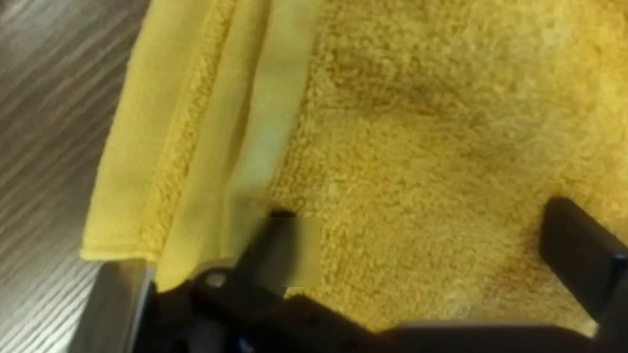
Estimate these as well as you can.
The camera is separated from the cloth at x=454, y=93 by 13.4 cm.
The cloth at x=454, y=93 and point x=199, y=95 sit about 7.2 cm from each other.
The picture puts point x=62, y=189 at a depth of 14.6 cm.
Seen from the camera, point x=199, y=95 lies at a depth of 13.3 cm.
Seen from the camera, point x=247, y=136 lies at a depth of 13.6 cm.
